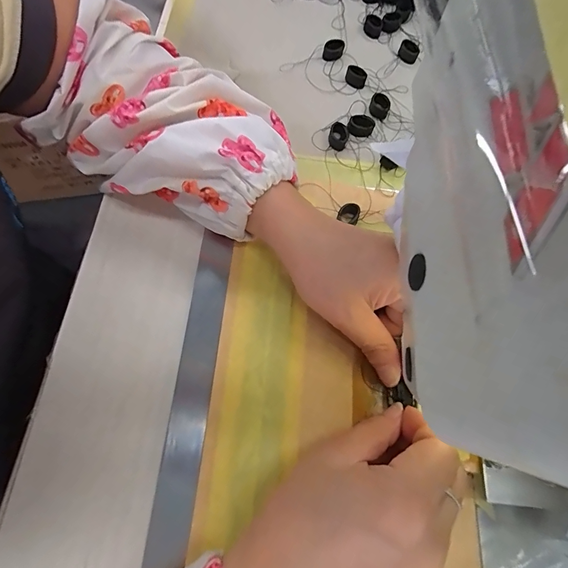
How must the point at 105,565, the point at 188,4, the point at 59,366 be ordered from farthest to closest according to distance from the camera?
the point at 188,4, the point at 59,366, the point at 105,565

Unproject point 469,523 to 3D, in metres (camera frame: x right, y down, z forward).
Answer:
(0.102, 0.132, 0.205)

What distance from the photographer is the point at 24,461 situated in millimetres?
201

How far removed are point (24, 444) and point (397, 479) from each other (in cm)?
19.7

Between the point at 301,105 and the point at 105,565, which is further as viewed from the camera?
the point at 301,105

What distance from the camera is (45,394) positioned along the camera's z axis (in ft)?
0.706

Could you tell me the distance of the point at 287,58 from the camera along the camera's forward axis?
0.328 metres

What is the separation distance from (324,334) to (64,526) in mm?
174

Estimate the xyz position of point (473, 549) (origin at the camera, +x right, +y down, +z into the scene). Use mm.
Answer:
(101, 142, 199)

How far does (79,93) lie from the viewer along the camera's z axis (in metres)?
0.226

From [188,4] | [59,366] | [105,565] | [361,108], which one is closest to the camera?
[105,565]

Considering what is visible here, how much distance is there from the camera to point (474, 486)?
20.9cm

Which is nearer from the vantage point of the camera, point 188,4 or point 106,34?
point 106,34

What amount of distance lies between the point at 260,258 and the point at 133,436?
0.436 ft

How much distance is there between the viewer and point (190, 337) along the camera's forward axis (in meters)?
0.238

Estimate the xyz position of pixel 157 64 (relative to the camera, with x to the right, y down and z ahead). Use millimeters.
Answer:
(-76, -132, 223)

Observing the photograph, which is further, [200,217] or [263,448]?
[200,217]

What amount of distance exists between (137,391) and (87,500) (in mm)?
59

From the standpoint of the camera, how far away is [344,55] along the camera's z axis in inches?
13.02

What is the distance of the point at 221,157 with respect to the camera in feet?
0.673

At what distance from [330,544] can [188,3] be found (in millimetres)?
441

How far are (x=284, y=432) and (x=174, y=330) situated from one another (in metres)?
0.093

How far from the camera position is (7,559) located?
18.7 centimetres
